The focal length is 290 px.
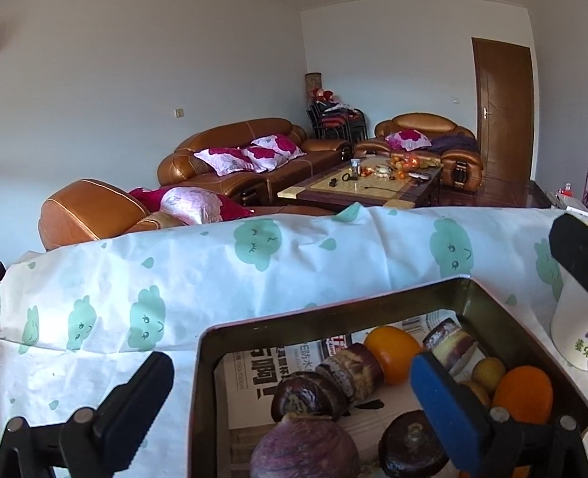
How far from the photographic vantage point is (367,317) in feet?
0.624

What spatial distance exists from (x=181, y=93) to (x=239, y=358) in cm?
298.6

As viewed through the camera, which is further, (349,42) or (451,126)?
(349,42)

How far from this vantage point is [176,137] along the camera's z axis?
2.536 metres

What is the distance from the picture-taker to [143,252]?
25.9 cm

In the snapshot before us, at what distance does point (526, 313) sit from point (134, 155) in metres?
2.725

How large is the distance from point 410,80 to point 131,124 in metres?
3.596

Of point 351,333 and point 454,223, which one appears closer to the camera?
point 351,333

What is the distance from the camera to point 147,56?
6.720ft

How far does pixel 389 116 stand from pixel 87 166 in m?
3.846

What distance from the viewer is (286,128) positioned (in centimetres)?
344.5

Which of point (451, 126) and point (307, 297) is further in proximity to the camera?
point (451, 126)

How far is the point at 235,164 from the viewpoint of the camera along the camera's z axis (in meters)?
2.268

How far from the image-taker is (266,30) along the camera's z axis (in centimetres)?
322.0

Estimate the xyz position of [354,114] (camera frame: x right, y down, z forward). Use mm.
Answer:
(866, -1827, 3825)

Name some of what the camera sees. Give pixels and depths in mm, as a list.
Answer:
- dark round fruit (411,444): 97 mm
- tray (206,402): 138 mm

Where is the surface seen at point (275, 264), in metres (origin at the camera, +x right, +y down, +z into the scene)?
(-0.015, 0.021, 0.235)

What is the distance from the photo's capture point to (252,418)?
0.493ft
